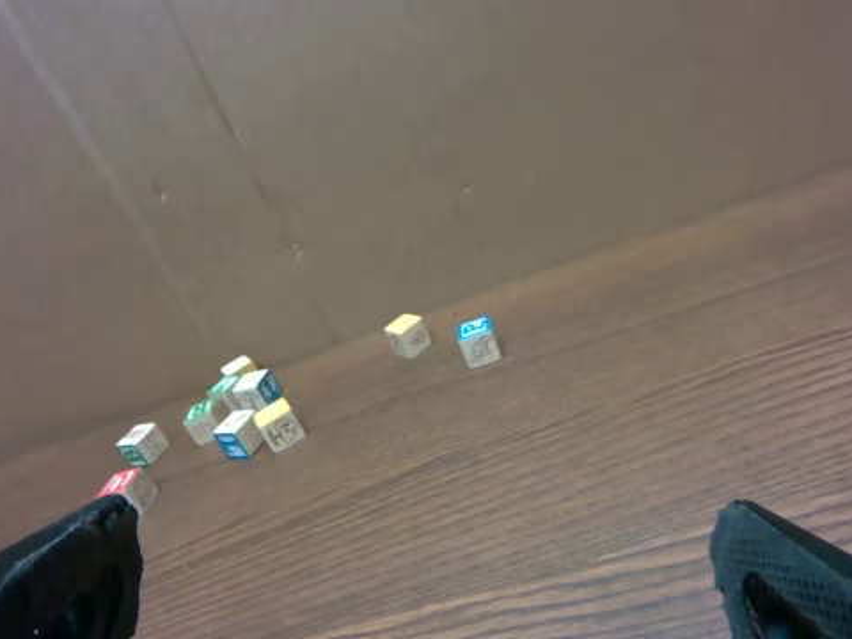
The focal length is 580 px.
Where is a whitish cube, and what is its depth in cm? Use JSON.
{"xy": [474, 331], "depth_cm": 49.3}
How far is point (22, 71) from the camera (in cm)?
53.8
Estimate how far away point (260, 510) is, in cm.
42.9
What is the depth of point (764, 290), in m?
0.44
